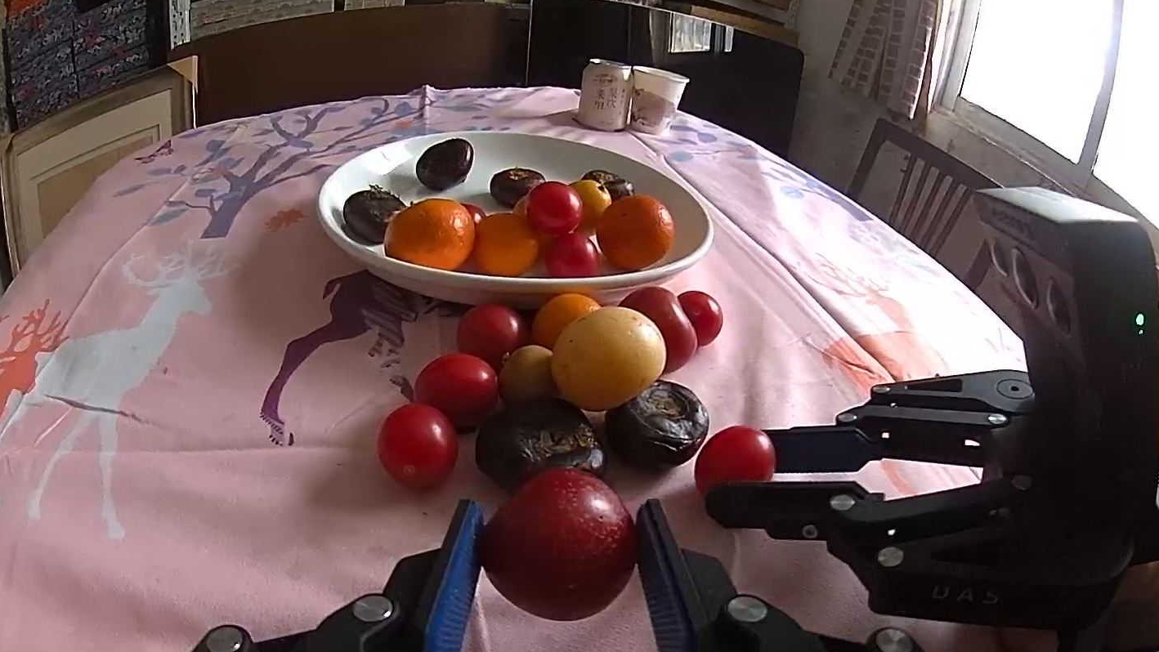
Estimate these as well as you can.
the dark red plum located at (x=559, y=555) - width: 3.6 cm.
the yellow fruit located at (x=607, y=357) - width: 4.3 cm.
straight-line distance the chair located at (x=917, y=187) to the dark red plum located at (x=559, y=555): 108.0 cm.
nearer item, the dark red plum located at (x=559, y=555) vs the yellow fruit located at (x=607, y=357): The dark red plum.
